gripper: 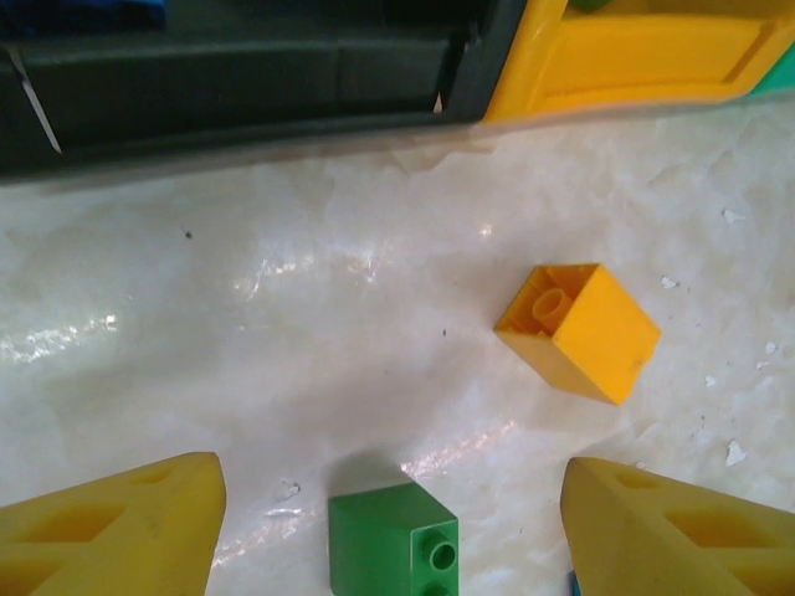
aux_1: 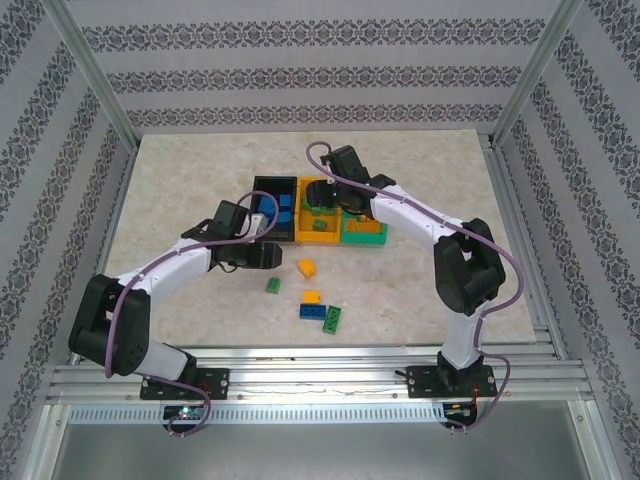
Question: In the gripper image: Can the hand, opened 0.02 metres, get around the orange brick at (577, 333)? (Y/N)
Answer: N.

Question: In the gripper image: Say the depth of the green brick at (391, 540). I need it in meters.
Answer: 0.139

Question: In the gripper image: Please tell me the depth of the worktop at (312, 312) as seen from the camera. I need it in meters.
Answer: 0.153

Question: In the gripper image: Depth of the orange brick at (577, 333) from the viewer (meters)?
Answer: 0.155

